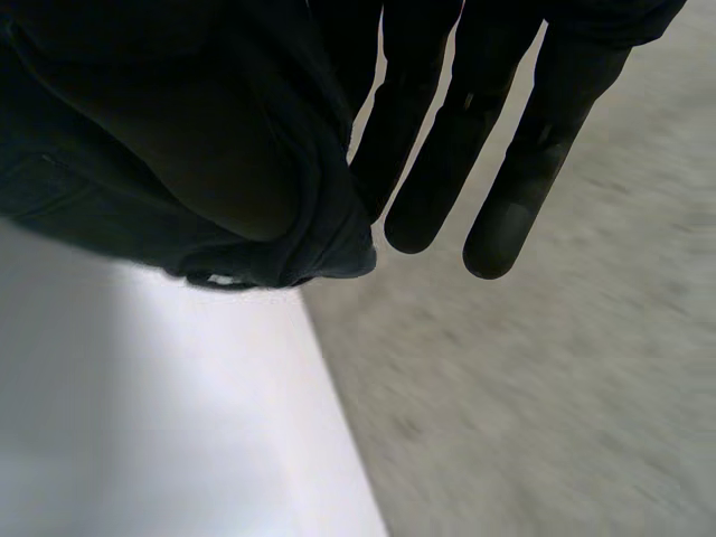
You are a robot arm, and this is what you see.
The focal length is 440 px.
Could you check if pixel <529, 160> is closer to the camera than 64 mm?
no
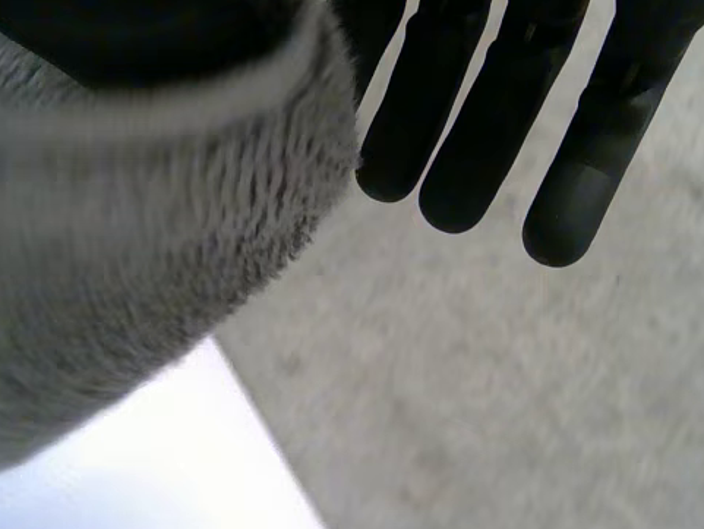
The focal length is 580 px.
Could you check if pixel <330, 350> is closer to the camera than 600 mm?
no
